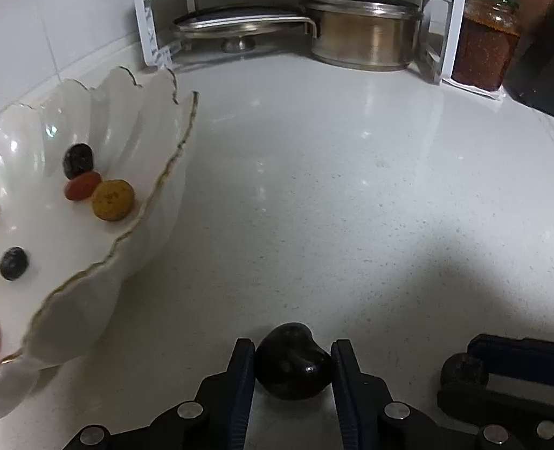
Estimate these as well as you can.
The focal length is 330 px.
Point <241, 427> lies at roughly 8.0 cm from the camera.
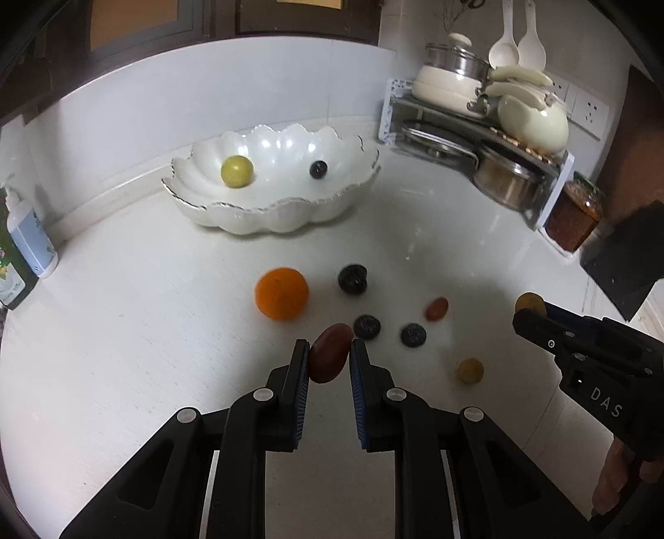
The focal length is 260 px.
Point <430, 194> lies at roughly 38.7 cm from the camera.
